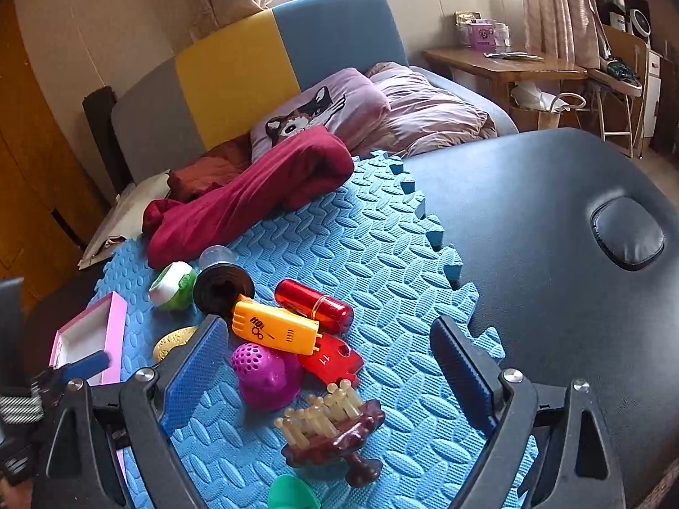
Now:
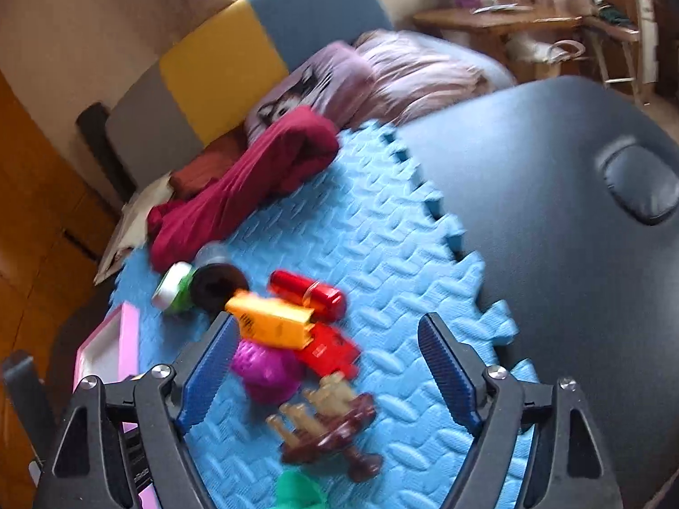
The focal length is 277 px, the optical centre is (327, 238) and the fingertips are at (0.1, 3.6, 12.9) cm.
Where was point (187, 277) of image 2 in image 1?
[190, 275]
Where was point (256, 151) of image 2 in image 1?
[270, 163]
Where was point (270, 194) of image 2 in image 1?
[278, 206]
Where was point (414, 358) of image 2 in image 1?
[412, 373]
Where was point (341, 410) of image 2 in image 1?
[352, 414]
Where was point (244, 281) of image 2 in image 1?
[251, 287]
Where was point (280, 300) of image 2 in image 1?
[286, 308]
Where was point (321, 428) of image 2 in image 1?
[333, 430]
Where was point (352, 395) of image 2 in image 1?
[359, 401]
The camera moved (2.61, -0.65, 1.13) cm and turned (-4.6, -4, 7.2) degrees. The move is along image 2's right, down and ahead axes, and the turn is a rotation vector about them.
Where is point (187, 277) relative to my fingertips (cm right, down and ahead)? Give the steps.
Match in image 1: (190, 275)
Lens distortion: large, but it has little effect on this depth
Without the rotation = (190, 275) rotated by (4.6, 4, -7.2) degrees = (218, 267)
Shift in x = 218 − 187 = 31 px
Pixels from centre = 218 − 327 = -109 px
Depth = (focal length × move right − pixels from centre × move ahead) ÷ shift = (277 × 2.61 − (-109) × 1.13) ÷ 31 = (722.97 − (-123.17)) ÷ 31 = 846.14 ÷ 31 = 27.3 cm
Right of the camera ≈ -15.3 cm
Down from the camera ≈ 4.2 cm
Offset = (right, down, depth) − fingertips = (-15.3, 4.2, 27.3) − (0.1, 3.6, 12.9) = (-15.4, 0.6, 14.4) cm
Between the fingers? no
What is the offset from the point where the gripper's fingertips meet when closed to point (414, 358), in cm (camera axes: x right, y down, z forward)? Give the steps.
Match in image 1: (412, 373)
Lens distortion: too large to triangulate
Depth ≈ 16.6 cm
Right of the camera ≈ 5.8 cm
Down from the camera ≈ 8.0 cm
Offset = (right, down, depth) − fingertips = (5.8, 8.0, 16.6) − (0.1, 3.6, 12.9) = (5.7, 4.4, 3.7) cm
Between the fingers? no
